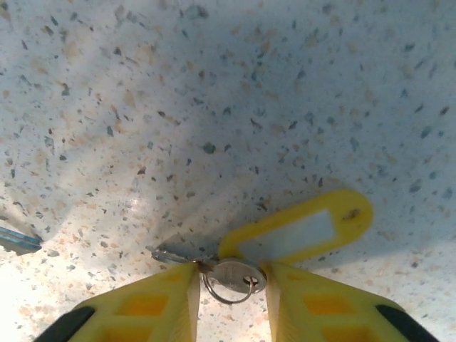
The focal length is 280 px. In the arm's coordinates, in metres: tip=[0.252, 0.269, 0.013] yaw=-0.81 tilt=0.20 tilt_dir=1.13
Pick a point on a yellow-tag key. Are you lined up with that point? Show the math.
Yellow-tag key: pixel (231, 278)
Where the gripper would land: (233, 277)
Error right in the image ≈ 0.000 m
Error up in the image ≈ 0.000 m
Image right, in the arm's axes = (cos(yaw), sin(yaw)) = (cos(-0.81), sin(-0.81)) = (0.689, -0.724)
Image up, in the arm's axes = (-sin(yaw), cos(yaw)) = (0.724, 0.689)
Move = error right × image right + error up × image up = 0.000 × (0.689, -0.724) + 0.000 × (0.724, 0.689) = (0.000, 0.000) m
New position = tip + move = (0.252, 0.269) + (0.000, 0.000) = (0.252, 0.269) m
Length of the move = √(0.000² + 0.000²) = 0.000 m
Lined up (within 0.02 m)? 0.000 < 0.02, so yes
